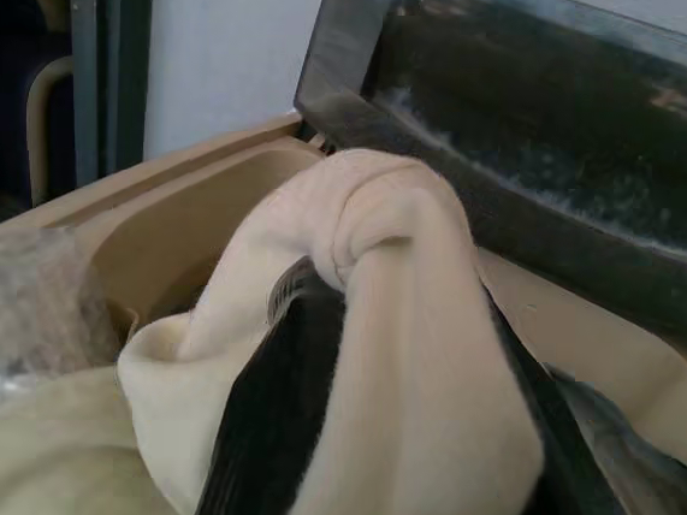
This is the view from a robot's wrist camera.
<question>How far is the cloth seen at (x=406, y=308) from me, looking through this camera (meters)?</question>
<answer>About 0.062 m</answer>
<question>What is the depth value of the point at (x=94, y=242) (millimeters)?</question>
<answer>About 259 mm</answer>
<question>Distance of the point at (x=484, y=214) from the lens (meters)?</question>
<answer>About 0.358 m</answer>
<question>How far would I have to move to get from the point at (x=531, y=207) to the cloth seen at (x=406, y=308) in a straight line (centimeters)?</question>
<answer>About 31.1 cm</answer>
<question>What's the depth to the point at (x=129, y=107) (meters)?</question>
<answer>About 0.731 m</answer>
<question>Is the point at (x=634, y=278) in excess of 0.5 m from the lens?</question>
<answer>Nope</answer>
